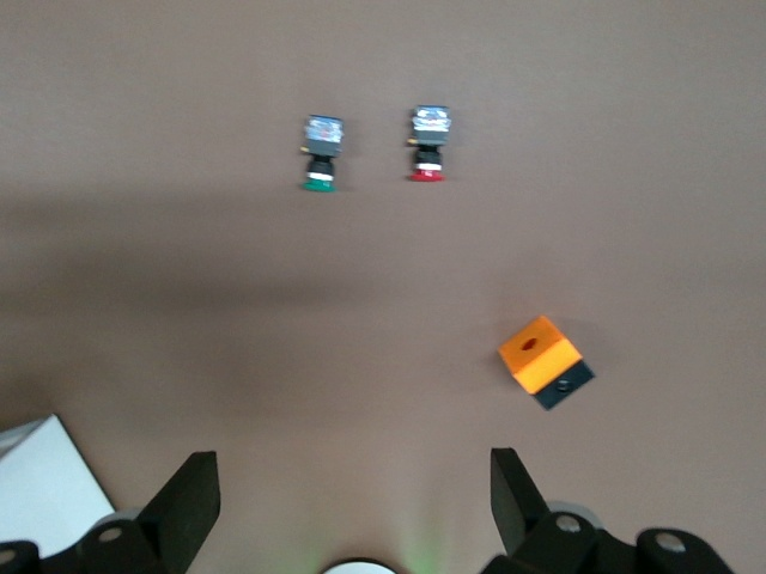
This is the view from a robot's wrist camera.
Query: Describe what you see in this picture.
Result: A view from above shows two small dark items with shiny tops, one with a green end and one with a red end, and an orange and black block on a plain greyish-brown surface, with black gripper fingers and parts of white objects along the bottom.
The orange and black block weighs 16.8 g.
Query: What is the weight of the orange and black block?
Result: The orange and black block weighs 16.8 g.
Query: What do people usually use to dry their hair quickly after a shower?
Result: A hair dryer
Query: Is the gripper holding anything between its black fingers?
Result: No, there is nothing held between the fingers.
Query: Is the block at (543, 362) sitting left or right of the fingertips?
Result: right
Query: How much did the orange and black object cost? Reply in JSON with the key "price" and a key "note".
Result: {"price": null, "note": "The price can't be told from the photo."}
